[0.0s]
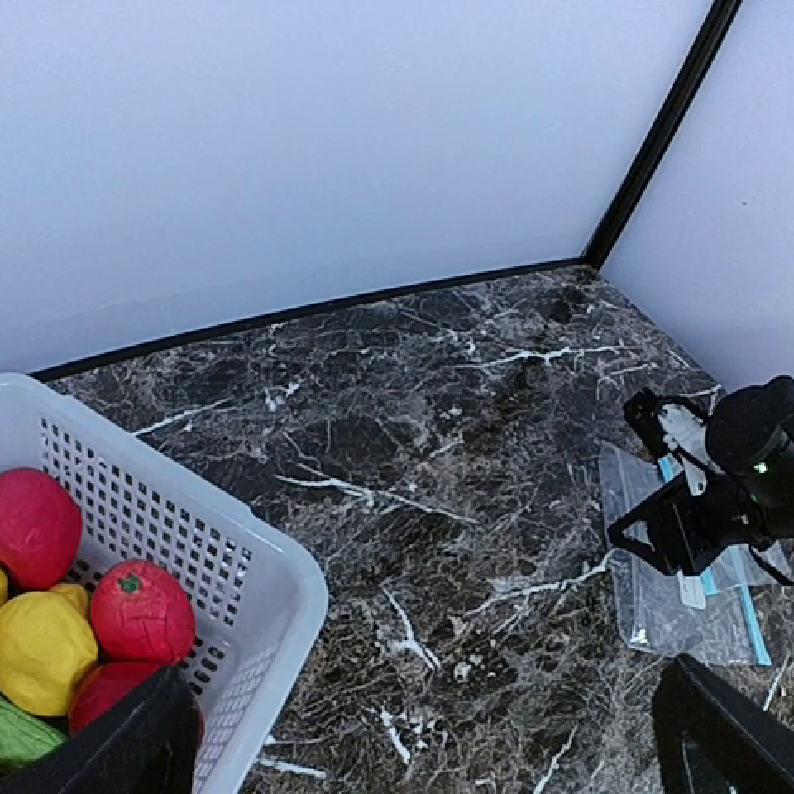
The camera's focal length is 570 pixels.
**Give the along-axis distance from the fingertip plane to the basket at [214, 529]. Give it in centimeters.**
About 17.9 cm.

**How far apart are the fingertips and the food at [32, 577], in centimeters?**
About 29.2 cm.

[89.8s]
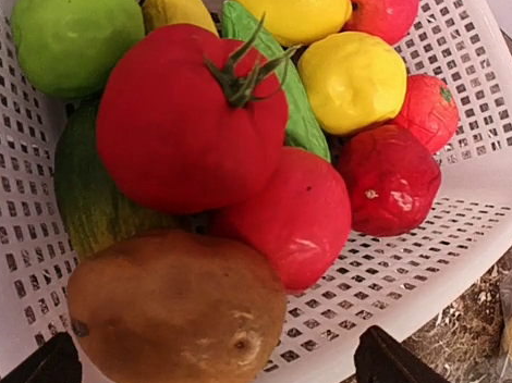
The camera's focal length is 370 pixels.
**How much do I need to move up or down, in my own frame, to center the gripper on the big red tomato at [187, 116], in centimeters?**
5.0 cm up.

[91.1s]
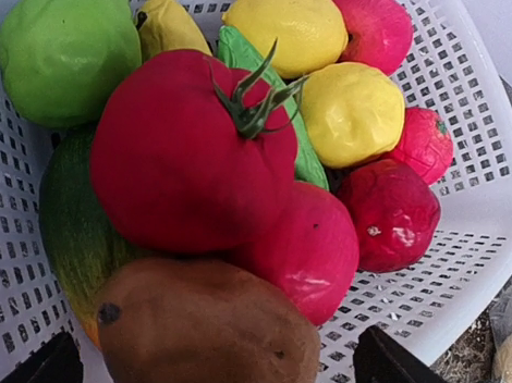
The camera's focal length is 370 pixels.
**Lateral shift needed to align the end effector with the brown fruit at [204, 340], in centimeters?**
0.4 cm left.

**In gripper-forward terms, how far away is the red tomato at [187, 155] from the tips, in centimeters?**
About 3.5 cm.

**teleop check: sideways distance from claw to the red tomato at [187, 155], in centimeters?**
0.9 cm left.

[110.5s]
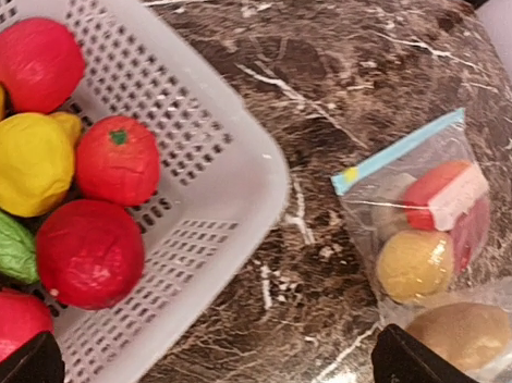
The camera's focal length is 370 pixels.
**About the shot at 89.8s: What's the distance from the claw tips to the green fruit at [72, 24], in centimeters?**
About 14.7 cm.

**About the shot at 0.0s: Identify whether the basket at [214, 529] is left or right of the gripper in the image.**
Left.

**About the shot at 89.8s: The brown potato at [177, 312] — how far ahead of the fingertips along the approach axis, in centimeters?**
About 1.7 cm.

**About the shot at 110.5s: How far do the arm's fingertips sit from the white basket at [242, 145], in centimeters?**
About 15.5 cm.

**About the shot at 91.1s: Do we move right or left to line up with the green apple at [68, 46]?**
Left.

